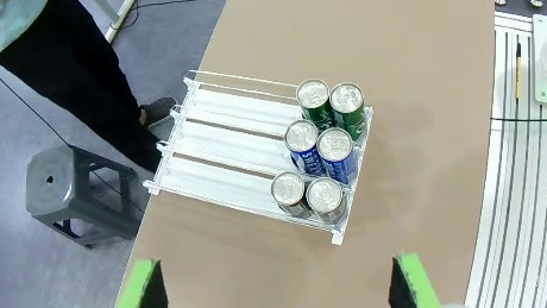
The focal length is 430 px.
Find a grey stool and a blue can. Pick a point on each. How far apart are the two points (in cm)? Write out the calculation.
Grey stool: at (58, 194), depth ≈ 140.5 cm
Blue can: at (337, 145), depth ≈ 61.0 cm
Difference in the image plane ≈ 91.1 cm
Depth difference = 140.5 − 61.0 = 79.5 cm
Distance = √(difference in the image plane² + depth difference²) = √(91.1² + 79.5²) = 120.9 cm
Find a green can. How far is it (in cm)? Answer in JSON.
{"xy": [313, 93], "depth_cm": 65.3}
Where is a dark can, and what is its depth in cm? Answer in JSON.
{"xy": [302, 134], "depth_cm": 62.9}
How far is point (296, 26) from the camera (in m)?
0.882
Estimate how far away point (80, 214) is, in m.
1.443
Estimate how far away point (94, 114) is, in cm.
133.1
